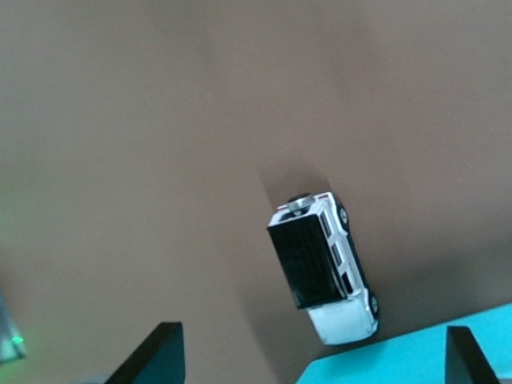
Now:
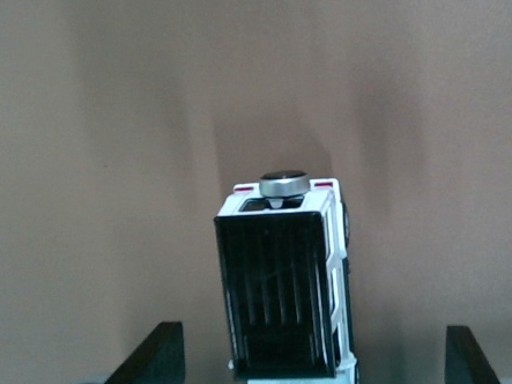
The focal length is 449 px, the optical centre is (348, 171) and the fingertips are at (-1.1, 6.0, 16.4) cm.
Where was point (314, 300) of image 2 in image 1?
[325, 260]
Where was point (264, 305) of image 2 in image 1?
[301, 267]
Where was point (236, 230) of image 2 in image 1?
[278, 232]
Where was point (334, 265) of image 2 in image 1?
[336, 239]
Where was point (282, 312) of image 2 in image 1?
[311, 269]
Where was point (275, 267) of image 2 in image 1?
[302, 246]
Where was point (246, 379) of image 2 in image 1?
[307, 310]
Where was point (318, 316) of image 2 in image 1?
[329, 268]
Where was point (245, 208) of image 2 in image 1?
[282, 219]
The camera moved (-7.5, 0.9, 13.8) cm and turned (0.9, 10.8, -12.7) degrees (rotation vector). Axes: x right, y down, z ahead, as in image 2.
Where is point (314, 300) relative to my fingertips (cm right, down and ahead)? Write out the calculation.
Match in image 1: (325, 260)
Lens distortion: small
With the camera's turn undone = (325, 260) rotated by (-0.9, -10.8, 12.7) degrees = (218, 253)
Shift in x = 218 - 314 = -96 px
Pixels from centre = 218 - 348 = -130 px
Depth = (focal length × move right - pixels from centre × move ahead) / shift = (449 × (-7.5) - (-130) × 13.8) / (-96) = (-3367.5 - (-1794)) / (-96) = -1573.5 / (-96) = 16.4 cm
Right of the camera = (x - centre x) × depth / focal length = (314 - 348) × 16.4 / 449 = -1.2 cm
Down from the camera = (y - centre y) × depth / focal length = (300 - 171) × 16.4 / 449 = 4.7 cm
Offset = (right, down, depth) - fingertips = (-1.2, 4.7, 16.4) - (-1.1, 6.0, 16.4) = (-0.1, -1.3, 0.0) cm
Between the fingers? maybe
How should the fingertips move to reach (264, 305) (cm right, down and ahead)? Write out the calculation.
Match in image 1: (301, 267)
Lens distortion: small
With the camera's turn undone = (301, 267) rotated by (-0.9, -10.8, 12.7) degrees = (191, 256)
Shift in x = 191 - 264 = -73 px
Pixels from centre = 191 - 348 = -157 px
Depth = (focal length × move right - pixels from centre × move ahead) / shift = (449 × (-7.5) - (-157) × 13.8) / (-73) = (-3367.5 - (-2166.6)) / (-73) = -1200.9 / (-73) = 16.5 cm
Right of the camera = (x - centre x) × depth / focal length = (264 - 348) × 16.5 / 449 = -3.1 cm
Down from the camera = (y - centre y) × depth / focal length = (305 - 171) × 16.5 / 449 = 4.9 cm
Offset = (right, down, depth) - fingertips = (-3.1, 4.9, 16.5) - (-1.1, 6.0, 16.4) = (-2.0, -1.1, 0.1) cm
Between the fingers? maybe
